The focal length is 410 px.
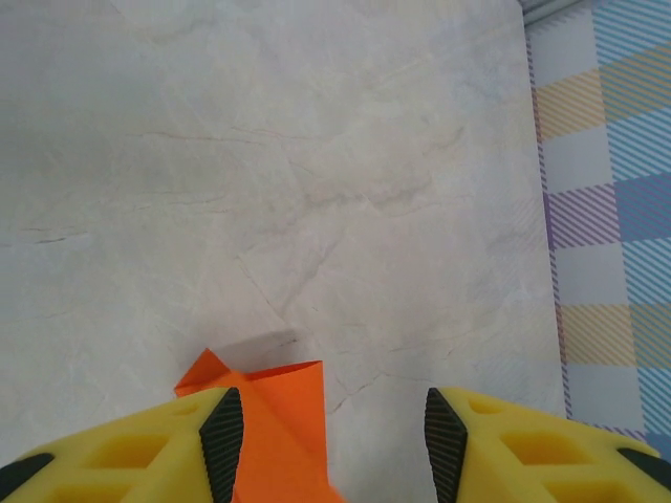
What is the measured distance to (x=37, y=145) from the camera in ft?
0.49

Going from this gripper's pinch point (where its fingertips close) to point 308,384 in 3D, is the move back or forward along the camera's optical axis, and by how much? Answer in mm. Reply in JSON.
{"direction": "forward", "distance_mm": 112}

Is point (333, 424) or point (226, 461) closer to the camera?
point (226, 461)

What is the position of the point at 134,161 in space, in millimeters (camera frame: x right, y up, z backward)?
(-84, 39, -176)

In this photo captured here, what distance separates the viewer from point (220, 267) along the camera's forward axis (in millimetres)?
201

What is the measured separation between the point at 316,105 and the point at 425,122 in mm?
136

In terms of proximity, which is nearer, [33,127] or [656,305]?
[33,127]

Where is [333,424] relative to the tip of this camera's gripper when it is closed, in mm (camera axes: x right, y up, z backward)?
(2, -67, -151)

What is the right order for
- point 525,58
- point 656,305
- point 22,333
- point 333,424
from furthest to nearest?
point 525,58, point 656,305, point 333,424, point 22,333

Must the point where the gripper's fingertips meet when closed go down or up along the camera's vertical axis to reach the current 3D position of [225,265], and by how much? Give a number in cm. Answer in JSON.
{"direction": "up", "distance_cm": 2.9}

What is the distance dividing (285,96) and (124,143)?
0.340ft

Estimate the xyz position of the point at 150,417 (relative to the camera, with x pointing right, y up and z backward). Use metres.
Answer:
(-0.032, -0.030, -0.074)

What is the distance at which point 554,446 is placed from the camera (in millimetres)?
67

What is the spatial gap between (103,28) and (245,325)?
14.6cm

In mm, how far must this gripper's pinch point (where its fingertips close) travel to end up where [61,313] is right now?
116

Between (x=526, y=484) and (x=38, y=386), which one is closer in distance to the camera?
(x=526, y=484)

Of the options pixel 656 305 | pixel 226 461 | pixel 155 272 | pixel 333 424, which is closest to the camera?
pixel 226 461

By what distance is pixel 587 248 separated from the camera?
59.8cm

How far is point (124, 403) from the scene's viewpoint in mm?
163

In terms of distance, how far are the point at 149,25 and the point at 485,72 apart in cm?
40.5

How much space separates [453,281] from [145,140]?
278mm

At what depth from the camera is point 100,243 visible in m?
0.16

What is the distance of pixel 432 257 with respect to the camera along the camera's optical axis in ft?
1.13

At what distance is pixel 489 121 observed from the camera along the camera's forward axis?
46.8cm

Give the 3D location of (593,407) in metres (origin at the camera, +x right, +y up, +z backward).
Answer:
(0.383, -0.224, -0.590)

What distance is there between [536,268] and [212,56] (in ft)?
1.55

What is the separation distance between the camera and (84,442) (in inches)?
2.57
